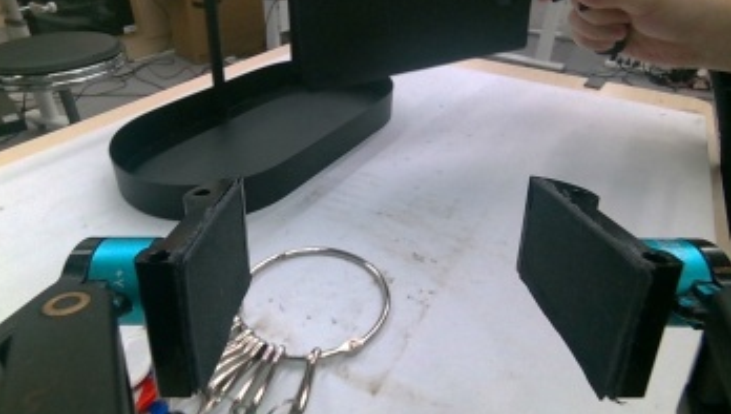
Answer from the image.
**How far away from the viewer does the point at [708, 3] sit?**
Roughly 36.1 cm.

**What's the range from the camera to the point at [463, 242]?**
30.5 cm from the camera.

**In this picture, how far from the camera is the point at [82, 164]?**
It's 37.2 cm away.

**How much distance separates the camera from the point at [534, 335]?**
Approximately 24.4 cm.

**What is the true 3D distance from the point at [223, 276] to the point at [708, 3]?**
They're about 43.5 cm apart.

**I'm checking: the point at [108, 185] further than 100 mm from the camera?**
yes

